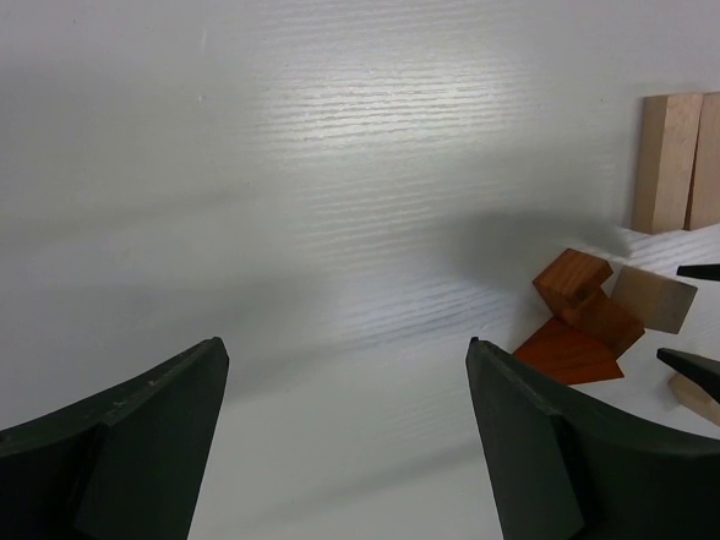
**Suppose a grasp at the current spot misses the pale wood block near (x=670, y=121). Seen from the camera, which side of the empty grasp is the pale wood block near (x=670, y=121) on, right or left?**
right

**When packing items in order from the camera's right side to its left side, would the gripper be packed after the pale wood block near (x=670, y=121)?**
yes

